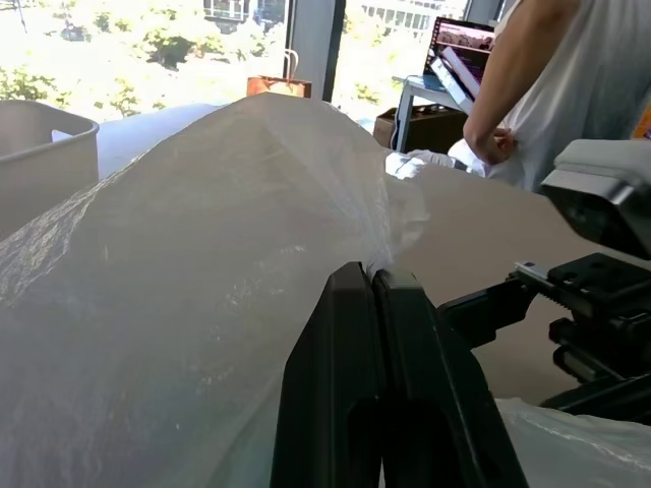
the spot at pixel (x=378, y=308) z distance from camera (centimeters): 8
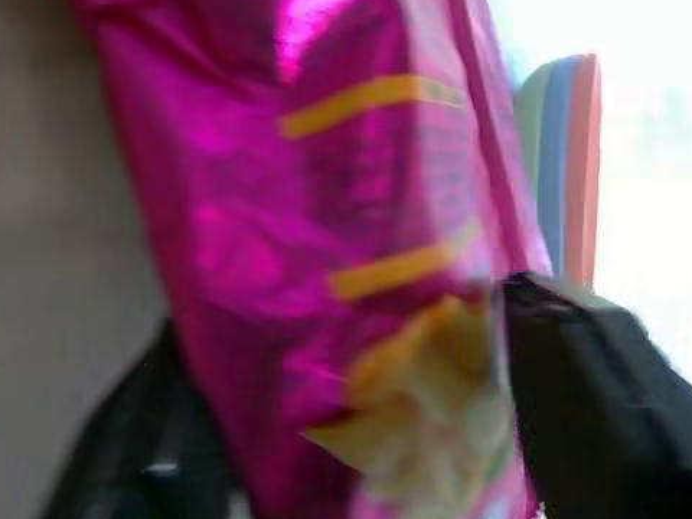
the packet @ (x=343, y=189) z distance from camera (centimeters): 8
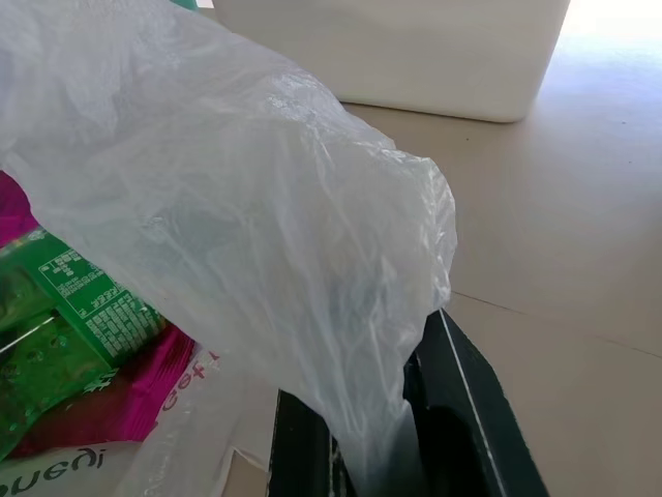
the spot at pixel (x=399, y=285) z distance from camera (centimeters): 7
